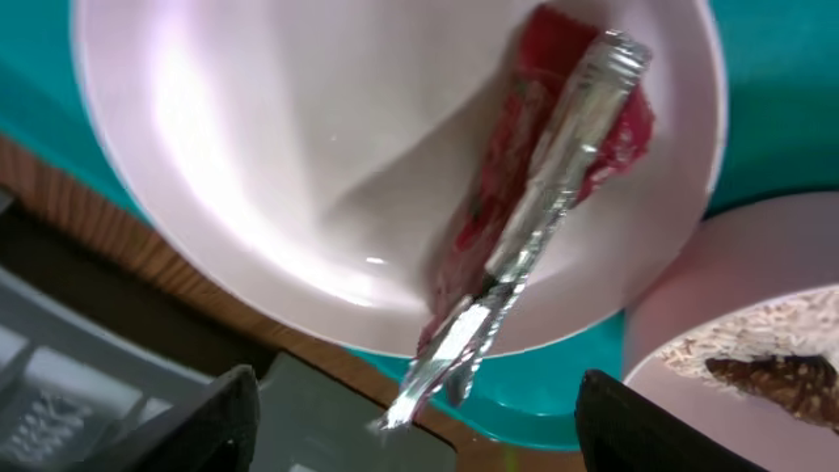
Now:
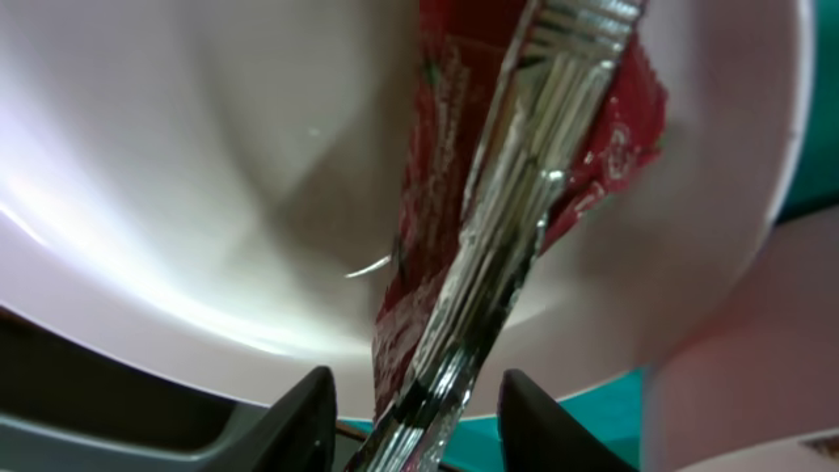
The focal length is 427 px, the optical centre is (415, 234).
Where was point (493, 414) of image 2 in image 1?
[519, 351]
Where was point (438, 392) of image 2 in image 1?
[502, 282]
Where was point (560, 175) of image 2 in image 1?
[593, 149]
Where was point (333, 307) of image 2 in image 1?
[396, 262]
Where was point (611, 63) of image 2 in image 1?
[626, 91]
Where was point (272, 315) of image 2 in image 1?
[346, 266]
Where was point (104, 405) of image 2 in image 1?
[180, 341]
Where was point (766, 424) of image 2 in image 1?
[702, 316]
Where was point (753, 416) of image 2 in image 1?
[695, 313]
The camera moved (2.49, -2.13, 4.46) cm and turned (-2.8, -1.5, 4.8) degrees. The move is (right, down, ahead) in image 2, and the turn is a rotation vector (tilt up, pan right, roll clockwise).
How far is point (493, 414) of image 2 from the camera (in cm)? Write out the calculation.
Same point in image 1: (519, 351)
Lens distortion: small
With the camera's turn undone = (519, 351) rotated by (2.8, 1.5, -4.8) degrees = (538, 320)
Disparity in y = 320 - 414 = -94 px
Pixels from centre = 320 - 234 = 86 px
Depth = (focal length * move down - pixels from centre * move ahead) / disparity = (427 * (-2.13) - 86 * 4.46) / (-94) = (-909.51 - 383.56) / (-94) = -1293.07 / (-94) = 13.8 cm
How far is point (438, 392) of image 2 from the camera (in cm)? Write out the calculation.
Same point in image 1: (502, 282)
Lens distortion: small
With the camera's turn undone = (502, 282) rotated by (2.8, 1.5, -4.8) degrees = (516, 253)
Disparity in y = 253 - 392 = -139 px
Pixels from centre = 253 - 234 = 19 px
Depth = (focal length * move down - pixels from centre * move ahead) / disparity = (427 * (-2.13) - 19 * 4.46) / (-139) = (-909.51 - 84.74) / (-139) = -994.25 / (-139) = 7.2 cm
